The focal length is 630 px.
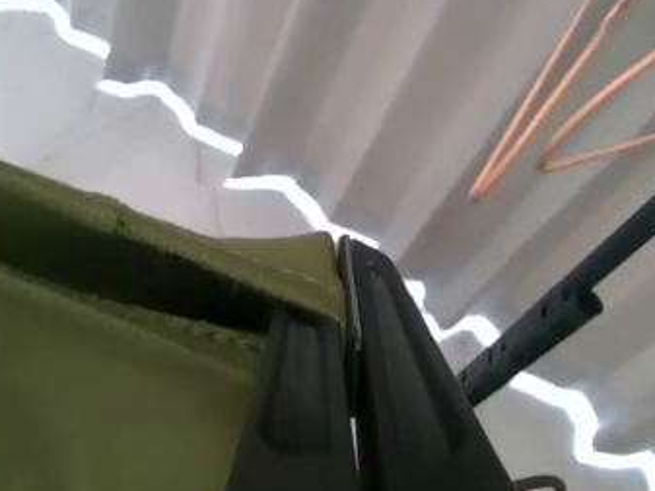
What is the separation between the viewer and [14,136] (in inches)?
52.45

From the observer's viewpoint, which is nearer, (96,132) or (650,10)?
(650,10)

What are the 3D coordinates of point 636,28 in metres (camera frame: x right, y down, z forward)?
(0.457, -0.322, 0.976)

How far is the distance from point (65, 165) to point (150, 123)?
265 mm

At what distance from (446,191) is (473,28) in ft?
0.99

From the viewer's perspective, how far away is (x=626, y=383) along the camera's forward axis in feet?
4.33

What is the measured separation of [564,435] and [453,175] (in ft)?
2.07

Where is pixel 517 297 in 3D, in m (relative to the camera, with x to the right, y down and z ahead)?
(0.398, 0.113, 1.351)

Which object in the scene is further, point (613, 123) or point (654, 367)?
point (654, 367)

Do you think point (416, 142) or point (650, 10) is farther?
point (416, 142)

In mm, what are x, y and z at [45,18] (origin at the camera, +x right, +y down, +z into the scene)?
(-743, -598, 1619)

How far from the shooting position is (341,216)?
1.47 metres

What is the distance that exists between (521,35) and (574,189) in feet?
0.91

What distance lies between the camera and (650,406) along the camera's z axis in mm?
1285

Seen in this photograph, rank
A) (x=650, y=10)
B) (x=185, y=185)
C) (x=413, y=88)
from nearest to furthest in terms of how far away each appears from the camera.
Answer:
(x=650, y=10) → (x=413, y=88) → (x=185, y=185)

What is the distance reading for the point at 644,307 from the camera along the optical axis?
121.9 cm

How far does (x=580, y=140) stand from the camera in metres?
1.08

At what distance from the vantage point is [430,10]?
44.35 inches

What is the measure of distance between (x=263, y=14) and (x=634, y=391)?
1.08 metres

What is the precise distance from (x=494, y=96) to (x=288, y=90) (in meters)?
0.43

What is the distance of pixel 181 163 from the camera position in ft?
4.82

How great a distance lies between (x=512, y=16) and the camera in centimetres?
106.4

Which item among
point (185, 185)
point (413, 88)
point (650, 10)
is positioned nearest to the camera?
point (650, 10)
